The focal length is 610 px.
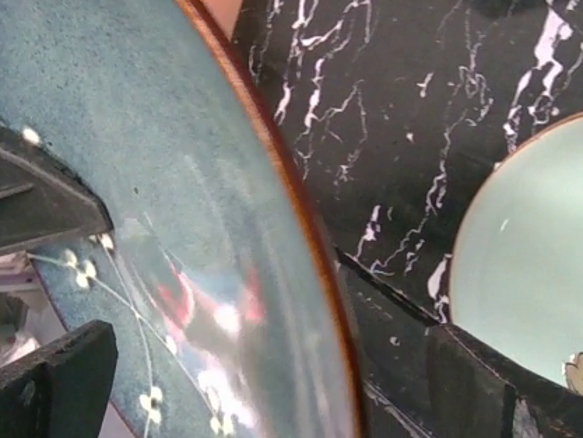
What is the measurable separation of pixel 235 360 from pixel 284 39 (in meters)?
0.373

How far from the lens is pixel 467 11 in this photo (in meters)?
0.384

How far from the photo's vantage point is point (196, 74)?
137 millimetres

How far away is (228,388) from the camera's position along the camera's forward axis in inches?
7.56

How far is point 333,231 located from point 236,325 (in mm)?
291

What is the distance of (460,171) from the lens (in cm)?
38.4

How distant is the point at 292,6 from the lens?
1.636 feet

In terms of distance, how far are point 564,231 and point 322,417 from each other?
0.222 m

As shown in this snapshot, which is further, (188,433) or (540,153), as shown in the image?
(540,153)

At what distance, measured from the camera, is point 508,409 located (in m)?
0.089

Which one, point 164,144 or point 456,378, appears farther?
point 164,144

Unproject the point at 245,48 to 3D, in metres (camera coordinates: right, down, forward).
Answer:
(-0.040, -0.148, 0.543)

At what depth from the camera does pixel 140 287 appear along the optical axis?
8.87 inches

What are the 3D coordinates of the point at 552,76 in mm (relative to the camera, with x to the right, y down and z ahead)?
(147, -80, 343)

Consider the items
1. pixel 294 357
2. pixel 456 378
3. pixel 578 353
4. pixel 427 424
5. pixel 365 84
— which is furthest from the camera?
pixel 365 84

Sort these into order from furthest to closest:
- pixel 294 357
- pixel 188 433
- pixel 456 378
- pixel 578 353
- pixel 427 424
1. pixel 427 424
2. pixel 578 353
3. pixel 188 433
4. pixel 294 357
5. pixel 456 378

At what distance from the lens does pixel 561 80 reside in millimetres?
340

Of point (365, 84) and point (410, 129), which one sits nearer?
point (410, 129)

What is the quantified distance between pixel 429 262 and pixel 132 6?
0.293 metres

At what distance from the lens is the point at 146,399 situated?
247 millimetres

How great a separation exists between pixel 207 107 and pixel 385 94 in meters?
0.308

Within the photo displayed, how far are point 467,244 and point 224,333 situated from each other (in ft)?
0.676

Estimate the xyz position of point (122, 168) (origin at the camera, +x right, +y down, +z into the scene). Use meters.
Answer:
(-0.054, -0.016, 0.198)
